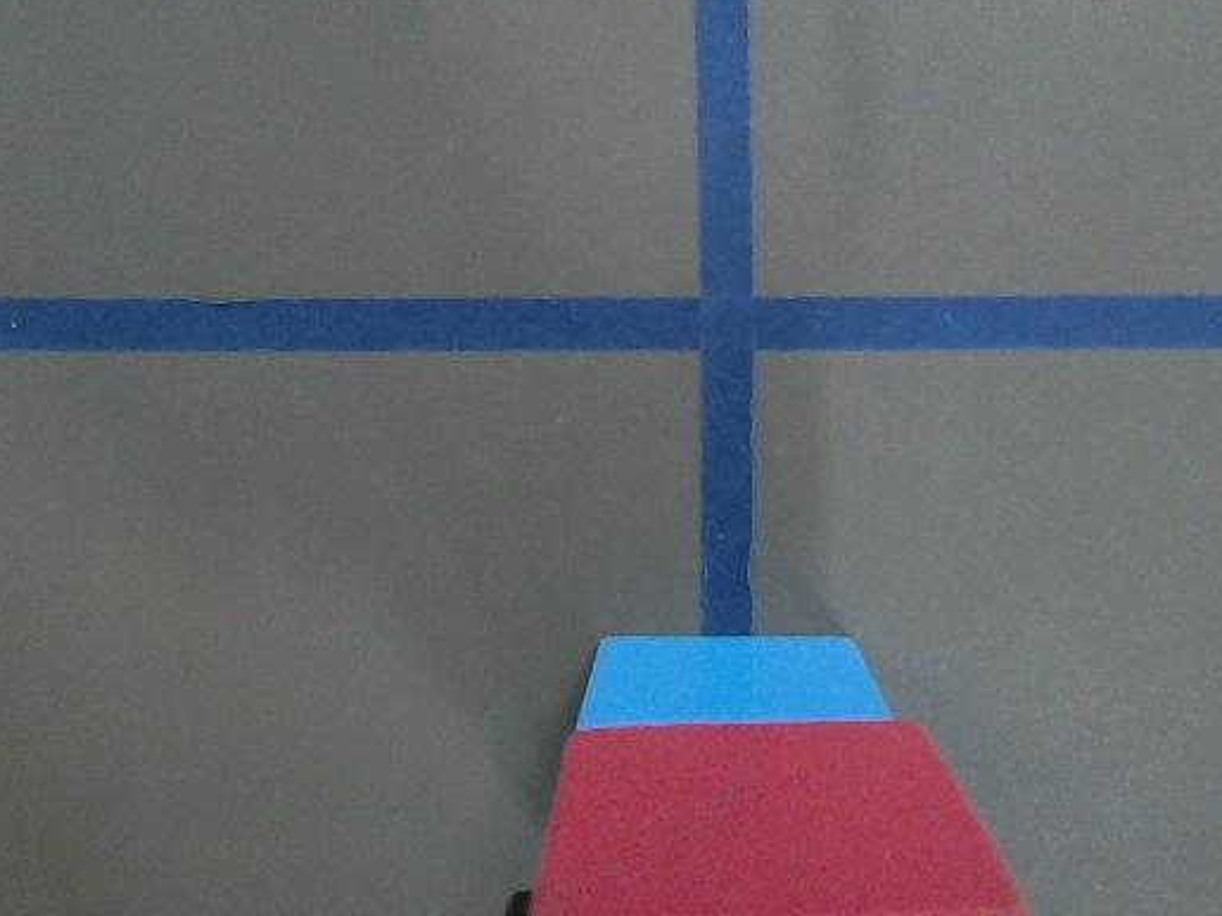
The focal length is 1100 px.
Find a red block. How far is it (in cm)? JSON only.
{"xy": [769, 822], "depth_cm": 13.4}
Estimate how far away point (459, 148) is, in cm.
20.8
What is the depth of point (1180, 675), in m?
0.21
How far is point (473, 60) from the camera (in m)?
0.21
